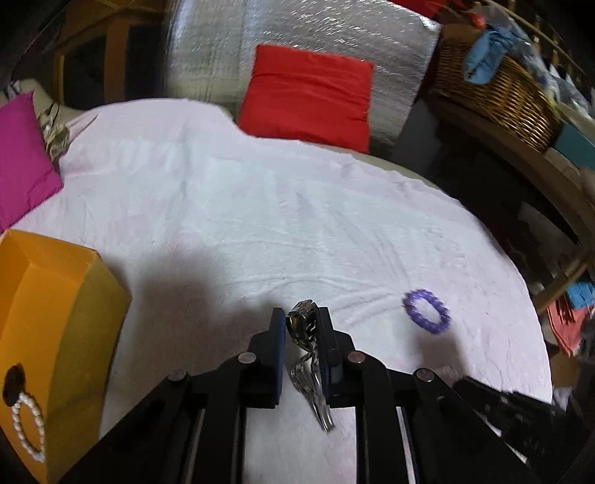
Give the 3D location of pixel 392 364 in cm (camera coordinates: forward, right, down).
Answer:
(16.4, 8.0, 9.1)

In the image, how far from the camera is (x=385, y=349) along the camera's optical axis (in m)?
0.17

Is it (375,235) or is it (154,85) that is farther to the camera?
(154,85)

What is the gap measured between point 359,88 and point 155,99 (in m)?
0.62

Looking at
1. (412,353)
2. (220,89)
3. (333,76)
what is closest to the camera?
(412,353)

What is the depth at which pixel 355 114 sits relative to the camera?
23.18 inches

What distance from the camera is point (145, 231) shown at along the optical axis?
8.33 inches

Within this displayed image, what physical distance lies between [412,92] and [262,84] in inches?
21.87

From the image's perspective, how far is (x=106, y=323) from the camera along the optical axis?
116mm

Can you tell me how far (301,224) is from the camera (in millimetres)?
262

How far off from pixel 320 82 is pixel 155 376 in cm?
77.5

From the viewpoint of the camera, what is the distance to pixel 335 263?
0.23 metres

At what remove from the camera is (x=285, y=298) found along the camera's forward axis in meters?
0.19

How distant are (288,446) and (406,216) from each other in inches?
13.40

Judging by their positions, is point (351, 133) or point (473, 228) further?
point (351, 133)

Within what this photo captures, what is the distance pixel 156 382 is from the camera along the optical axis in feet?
0.40

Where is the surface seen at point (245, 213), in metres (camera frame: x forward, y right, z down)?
(0.259, -0.061, -0.049)
